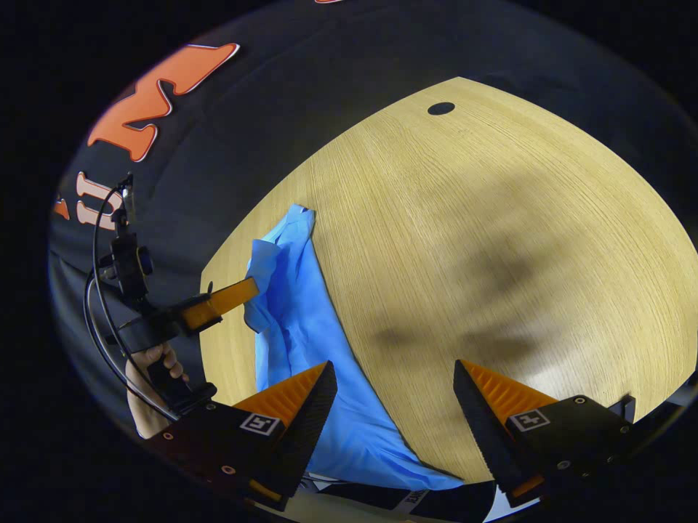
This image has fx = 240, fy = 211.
direct distance the surface at (273, 164)–the surface at (512, 364) (inches): 24.8
depth at the surface at (229, 258) (inches): 25.2
additional distance the surface at (480, 200) beyond the surface at (527, 296) (inches): 2.3
the surface at (392, 181) depth value (inches): 12.3
the surface at (313, 234) to the surface at (480, 200) straight line (inches): 10.3
closer to camera (the surface at (273, 164) vs the surface at (512, 364)): surface at (512, 364)
lens-to-surface at (313, 234) distance (inches): 15.1
